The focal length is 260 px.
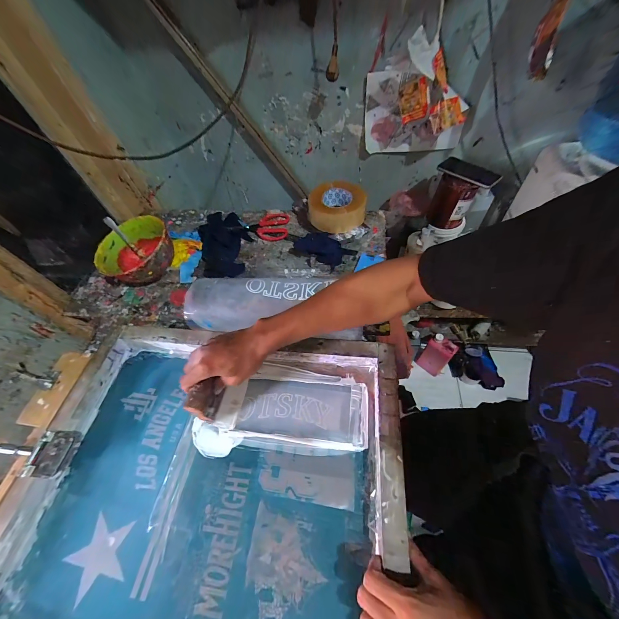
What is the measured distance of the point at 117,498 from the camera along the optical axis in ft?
1.301

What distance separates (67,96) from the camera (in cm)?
61.8

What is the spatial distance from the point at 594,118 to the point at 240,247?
86.9 centimetres

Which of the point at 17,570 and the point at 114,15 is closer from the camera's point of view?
the point at 17,570

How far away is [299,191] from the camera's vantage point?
3.365 feet

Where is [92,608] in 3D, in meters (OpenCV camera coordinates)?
(-0.273, 0.377, 0.330)

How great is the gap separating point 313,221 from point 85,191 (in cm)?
67.6

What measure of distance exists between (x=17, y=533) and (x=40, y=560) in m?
0.049

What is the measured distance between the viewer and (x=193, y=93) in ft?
2.612

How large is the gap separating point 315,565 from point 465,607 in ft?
0.549

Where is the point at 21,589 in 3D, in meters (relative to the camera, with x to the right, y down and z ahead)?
(-0.379, 0.369, 0.346)

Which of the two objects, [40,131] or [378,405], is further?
[40,131]

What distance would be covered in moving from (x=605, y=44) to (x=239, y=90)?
3.031 feet

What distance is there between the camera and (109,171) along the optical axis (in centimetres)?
74.9

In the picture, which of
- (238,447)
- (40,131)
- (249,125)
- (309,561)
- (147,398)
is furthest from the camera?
(249,125)

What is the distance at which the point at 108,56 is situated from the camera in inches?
28.25

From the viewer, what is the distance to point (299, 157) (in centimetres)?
90.7

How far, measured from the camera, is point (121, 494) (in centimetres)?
39.9

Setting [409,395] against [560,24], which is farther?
[409,395]

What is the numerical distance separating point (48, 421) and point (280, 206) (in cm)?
94.5

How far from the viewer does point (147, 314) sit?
591 mm

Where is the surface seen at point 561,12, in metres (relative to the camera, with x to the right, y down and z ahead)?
(0.485, -0.572, 0.504)

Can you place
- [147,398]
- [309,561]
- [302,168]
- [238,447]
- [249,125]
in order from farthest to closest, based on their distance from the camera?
1. [302,168]
2. [249,125]
3. [147,398]
4. [238,447]
5. [309,561]
